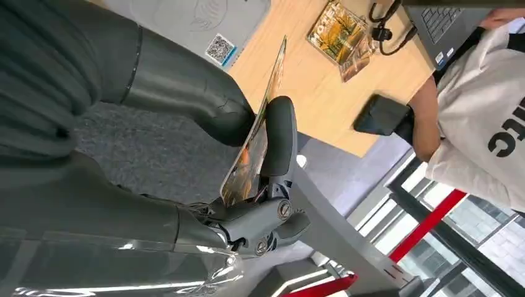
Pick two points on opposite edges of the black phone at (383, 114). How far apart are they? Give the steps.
Physical size ≈ 7.4 cm
Opposite edges: (371, 133), (392, 100)
Size in the image = √((392 - 371)² + (133 - 100)²) = 39 px
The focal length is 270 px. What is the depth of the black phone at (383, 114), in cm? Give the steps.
Distance = focal length × physical size / size in the image = 270 × 7.4 / 39 = 51.2 cm
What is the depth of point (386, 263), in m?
1.115
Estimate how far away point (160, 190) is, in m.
1.365
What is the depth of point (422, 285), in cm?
110.6
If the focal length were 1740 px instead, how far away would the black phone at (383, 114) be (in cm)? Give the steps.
Distance = focal length × physical size / size in the image = 1740 × 7.4 / 39 = 330.2 cm
